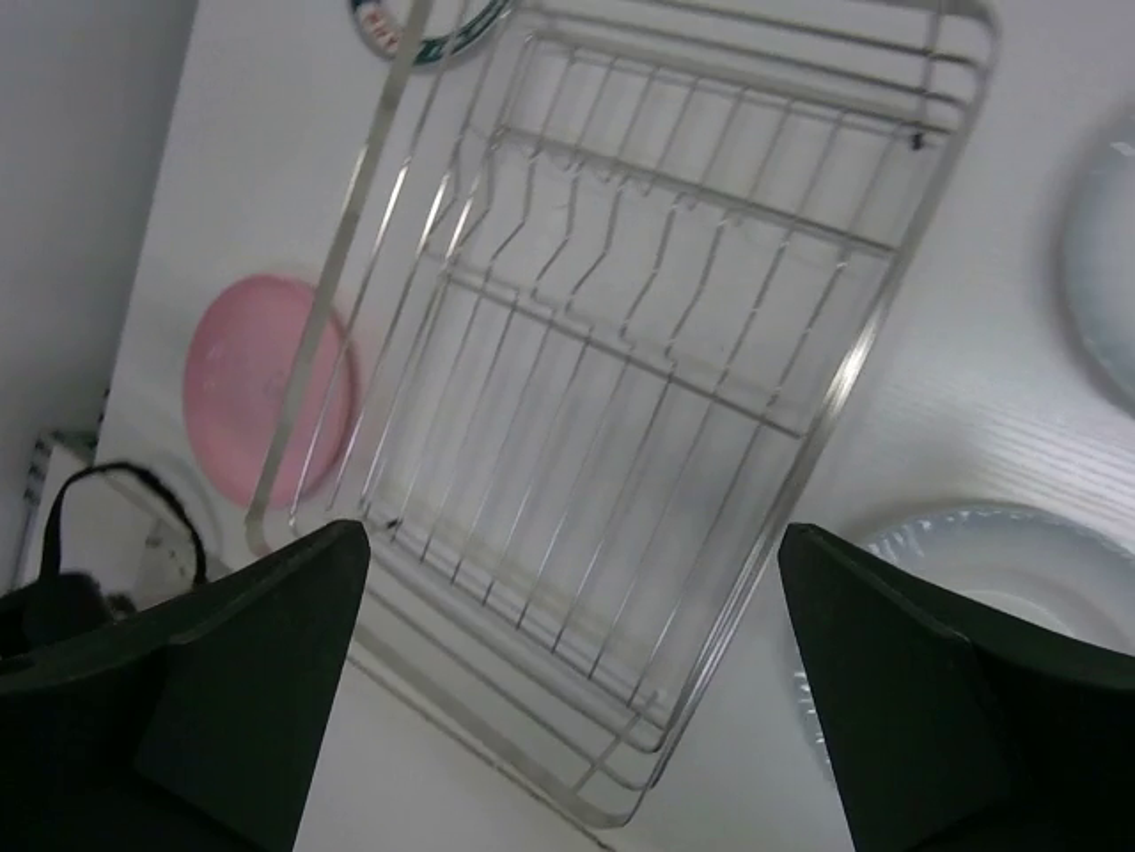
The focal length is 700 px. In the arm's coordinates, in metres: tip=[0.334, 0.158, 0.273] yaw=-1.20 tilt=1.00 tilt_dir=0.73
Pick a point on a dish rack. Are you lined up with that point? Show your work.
Dish rack: at (648, 212)
Going straight down, the gripper lands at: (809, 495)
Error right in the image ≈ -0.094 m
Error up in the image ≈ 0.179 m
Image right, in the arm's axes = (cos(yaw), sin(yaw)) = (cos(-1.20), sin(-1.20)) = (0.362, -0.932)
Image up, in the arm's axes = (-sin(yaw), cos(yaw)) = (0.932, 0.362)
Move = error right × image right + error up × image up = -0.094 × (0.362, -0.932) + 0.179 × (0.932, 0.362) = (0.133, 0.152) m
New position = tip + move = (0.334, 0.158) + (0.133, 0.152) = (0.467, 0.310) m
Distance to move = √(0.133² + 0.152²) = 0.202 m
Lined up (within 0.02 m)? 0.202 ≥ 0.02, so no
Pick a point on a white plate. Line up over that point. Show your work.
White plate: at (1031, 563)
Going straight down, the gripper lands at: (809, 495)
Error right in the image ≈ 0.107 m
Error up in the image ≈ -0.033 m
Image right, in the arm's axes = (cos(yaw), sin(yaw)) = (cos(-1.20), sin(-1.20)) = (0.362, -0.932)
Image up, in the arm's axes = (-sin(yaw), cos(yaw)) = (0.932, 0.362)
Move = error right × image right + error up × image up = 0.107 × (0.362, -0.932) + (-0.033) × (0.932, 0.362) = (0.008, -0.112) m
New position = tip + move = (0.334, 0.158) + (0.008, -0.112) = (0.342, 0.046) m
Distance to move = √(0.008² + (-0.112)²) = 0.112 m
Already lined up (within 0.02 m)? 0.112 ≥ 0.02, so no
